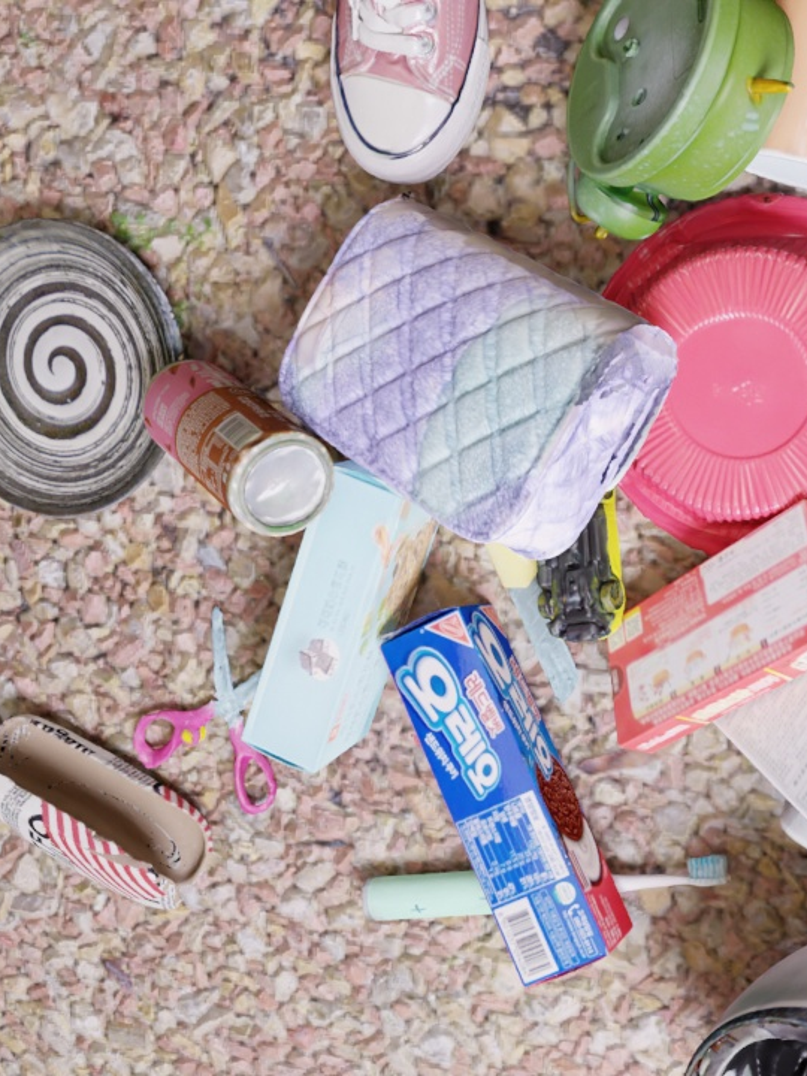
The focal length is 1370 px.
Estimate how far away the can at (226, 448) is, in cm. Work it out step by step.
Opposite edges: (148, 386), (320, 511)
Actual span parallel to the image plane ≈ 11.5 cm
Span in the image = √((320 − 148)² + (511 − 386)²) = 213 px
Depth = focal length × actual span / span in the image = 1370 × 11.5 / 213 = 74.0 cm
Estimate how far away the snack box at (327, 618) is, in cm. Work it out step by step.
Opposite edges: (384, 483), (289, 766)
Actual span parallel to the image plane ≈ 16.9 cm
Span in the image = √((384 − 289)² + (766 − 483)²) = 299 px
Depth = focal length × actual span / span in the image = 1370 × 16.9 / 299 = 77.4 cm
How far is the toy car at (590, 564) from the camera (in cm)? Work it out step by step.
Opposite edges: (611, 493), (566, 641)
Actual span parallel to the image plane ≈ 8.5 cm
Span in the image = √((611 − 566)² + (641 − 493)²) = 155 px
Depth = focal length × actual span / span in the image = 1370 × 8.5 / 155 = 75.1 cm
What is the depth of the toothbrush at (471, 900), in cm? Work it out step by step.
Opposite edges: (361, 900), (728, 877)
Actual span parallel to the image plane ≈ 21.4 cm
Span in the image = √((728 − 361)² + (900 − 877)²) = 368 px
Depth = focal length × actual span / span in the image = 1370 × 21.4 / 368 = 79.7 cm
